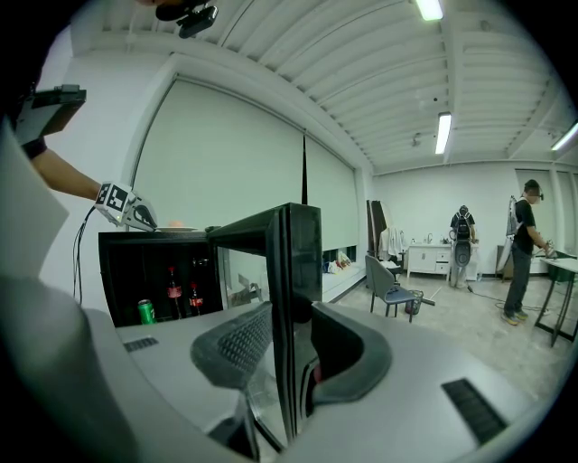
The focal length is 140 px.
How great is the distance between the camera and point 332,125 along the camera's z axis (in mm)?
1890

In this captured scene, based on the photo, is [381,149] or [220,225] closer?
[220,225]

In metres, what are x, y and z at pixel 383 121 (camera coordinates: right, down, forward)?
(1.587, -1.968, 1.701)

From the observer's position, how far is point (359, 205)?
292.8cm

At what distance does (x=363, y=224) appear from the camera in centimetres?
290.2

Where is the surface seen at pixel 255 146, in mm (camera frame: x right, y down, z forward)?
(-394, -943, 1278)

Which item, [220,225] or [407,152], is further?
[407,152]

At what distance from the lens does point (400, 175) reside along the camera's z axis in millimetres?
2905

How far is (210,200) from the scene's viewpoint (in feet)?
3.33

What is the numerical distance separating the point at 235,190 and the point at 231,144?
1.532ft

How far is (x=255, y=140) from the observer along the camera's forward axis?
4.180 feet

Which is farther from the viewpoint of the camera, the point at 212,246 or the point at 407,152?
the point at 407,152

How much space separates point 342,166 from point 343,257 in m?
1.85

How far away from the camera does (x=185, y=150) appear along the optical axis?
32.56 inches

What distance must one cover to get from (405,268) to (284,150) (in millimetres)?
3696

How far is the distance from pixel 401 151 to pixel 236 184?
11.923 feet

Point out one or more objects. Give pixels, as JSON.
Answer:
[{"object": "can", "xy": [146, 312]}]

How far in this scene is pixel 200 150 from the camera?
2.989 ft
